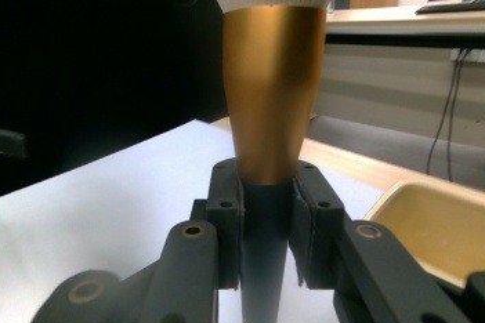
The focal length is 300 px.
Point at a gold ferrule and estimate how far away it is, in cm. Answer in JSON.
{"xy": [274, 33], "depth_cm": 6.6}
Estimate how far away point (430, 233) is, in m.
0.216
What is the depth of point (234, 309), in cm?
26.4
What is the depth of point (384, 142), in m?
1.507
